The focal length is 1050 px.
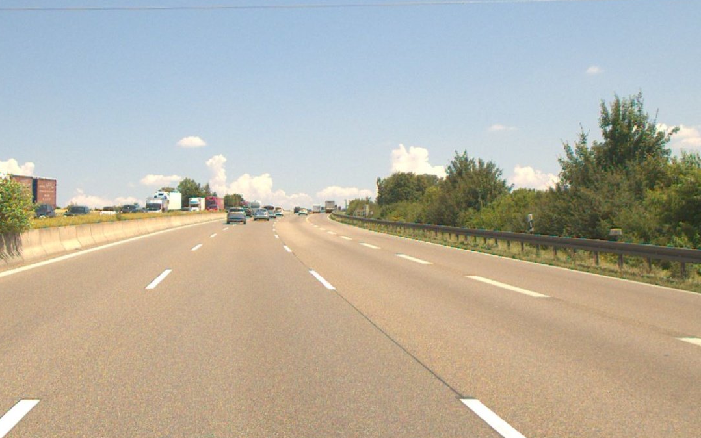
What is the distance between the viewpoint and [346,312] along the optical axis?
620 inches

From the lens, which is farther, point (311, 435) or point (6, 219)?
point (6, 219)

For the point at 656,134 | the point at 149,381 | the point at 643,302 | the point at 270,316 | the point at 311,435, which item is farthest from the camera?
the point at 656,134

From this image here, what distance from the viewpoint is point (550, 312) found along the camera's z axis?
16.5 metres

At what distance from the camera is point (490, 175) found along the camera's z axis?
221ft

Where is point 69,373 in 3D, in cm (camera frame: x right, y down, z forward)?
(-260, 136, 954)

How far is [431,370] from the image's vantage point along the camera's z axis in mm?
10314

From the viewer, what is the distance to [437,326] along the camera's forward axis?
1416cm

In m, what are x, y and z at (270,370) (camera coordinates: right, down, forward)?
(-0.77, 1.37, 9.99)

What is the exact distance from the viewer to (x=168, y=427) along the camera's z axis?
24.0 ft

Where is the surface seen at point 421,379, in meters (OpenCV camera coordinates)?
(0.64, 1.39, 9.70)

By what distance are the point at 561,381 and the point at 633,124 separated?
3505 cm

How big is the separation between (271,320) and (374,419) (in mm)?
6740

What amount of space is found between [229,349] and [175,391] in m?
2.66

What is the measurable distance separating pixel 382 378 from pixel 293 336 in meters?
3.18

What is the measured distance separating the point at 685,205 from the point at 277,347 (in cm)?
2290

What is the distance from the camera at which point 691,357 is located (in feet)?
38.3

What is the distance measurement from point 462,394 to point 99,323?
6284mm

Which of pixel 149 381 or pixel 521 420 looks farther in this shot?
pixel 149 381

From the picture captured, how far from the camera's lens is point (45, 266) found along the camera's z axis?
85.7 ft

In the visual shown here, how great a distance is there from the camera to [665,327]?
14639 mm

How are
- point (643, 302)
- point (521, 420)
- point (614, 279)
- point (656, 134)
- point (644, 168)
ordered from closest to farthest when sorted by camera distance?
point (521, 420)
point (643, 302)
point (614, 279)
point (644, 168)
point (656, 134)
